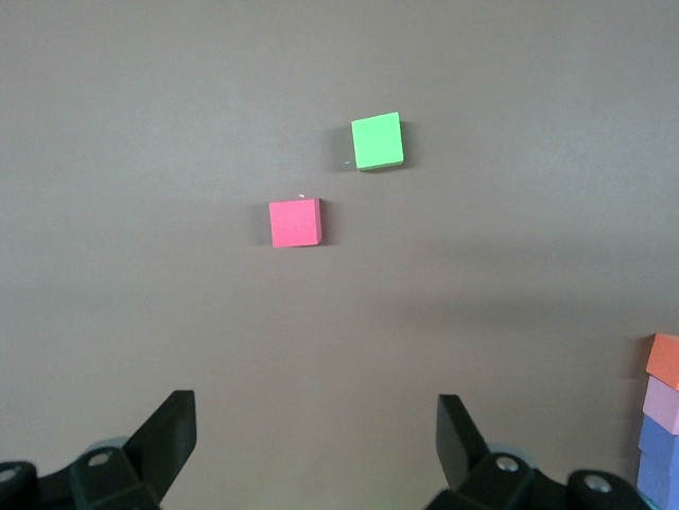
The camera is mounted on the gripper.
Prompt: Identify whether the end effector should move up or down in the wrist image to point at the pink block @ (295, 218). Use a full sentence.
Response: In the camera picture, the vertical way to aim at the pink block @ (295, 218) is up.

Prompt: How far does the hand need to go straight ahead to be even with the pink block @ (295, 218)? (Unit: inches) Use a full sentence.
Response: To be level with the pink block @ (295, 218), the gripper must still advance 15.0 in.

Prompt: Question for the scene: gripper goes 23 in ahead in its facing direction — is the green cube still beyond it? Write 1 for yes and 0 for no.
Response: 0

